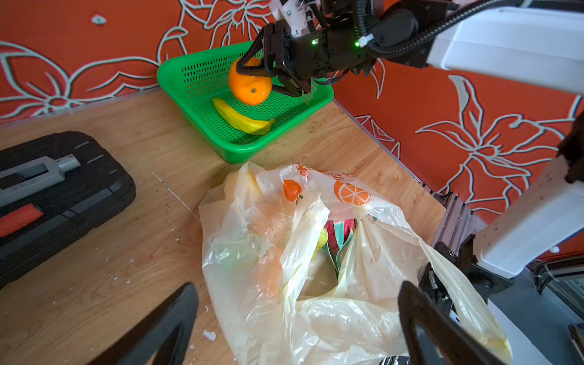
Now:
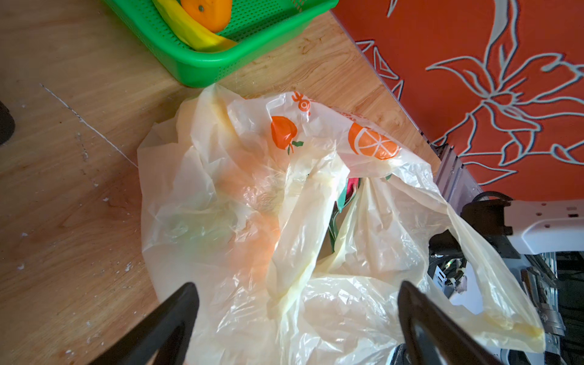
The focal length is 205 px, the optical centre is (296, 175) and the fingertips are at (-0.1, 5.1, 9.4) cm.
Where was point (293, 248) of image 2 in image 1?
[291, 256]
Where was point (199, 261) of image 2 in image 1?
[235, 275]
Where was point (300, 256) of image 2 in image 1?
[295, 261]
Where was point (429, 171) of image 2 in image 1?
[400, 212]
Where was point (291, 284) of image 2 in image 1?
[290, 278]
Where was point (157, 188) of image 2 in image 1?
[213, 227]
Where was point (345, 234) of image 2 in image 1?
[345, 267]
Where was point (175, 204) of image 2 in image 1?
[223, 237]
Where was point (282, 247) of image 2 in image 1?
[285, 257]
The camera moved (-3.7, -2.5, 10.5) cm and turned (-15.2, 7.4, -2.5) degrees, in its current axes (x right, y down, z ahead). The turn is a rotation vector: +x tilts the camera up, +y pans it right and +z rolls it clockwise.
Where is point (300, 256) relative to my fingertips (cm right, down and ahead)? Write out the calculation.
In image 1: (295, 261)
Lens distortion: small, but non-square pixels can throw off triangulation
Estimated depth ≈ 13.9 cm
Right of the camera ≈ 0.2 cm
Down from the camera ≈ 5.2 cm
From the fingertips = (right, down, depth) − fingertips = (0.2, 5.2, 13.9) − (-0.1, 5.1, 9.4) = (0.3, 0.1, 4.5) cm
Between the fingers? no
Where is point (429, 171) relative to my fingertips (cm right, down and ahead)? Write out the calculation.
In image 1: (400, 212)
Lens distortion: small
With the camera's turn undone = (400, 212) rotated by (15.2, -7.4, 2.5) degrees = (367, 160)
Disparity in x = 367 − 429 = -62 px
Pixels from centre = 367 − 296 = 71 px
Depth = (focal length × move right − pixels from centre × move ahead) / disparity = (205 × (-3.7) − 71 × 10.5) / (-62) = (-758.5 − 745.5) / (-62) = -1504 / (-62) = 24.3 cm
Right of the camera = (x − centre x) × depth / focal length = (429 − 296) × 24.3 / 205 = 15.8 cm
Down from the camera = (y − centre y) × depth / focal length = (171 − 175) × 24.3 / 205 = -0.5 cm
From the fingertips = (right, down, depth) − fingertips = (15.8, -0.5, 24.3) − (-0.1, 5.1, 9.4) = (15.9, -5.6, 14.9) cm
Between the fingers? no
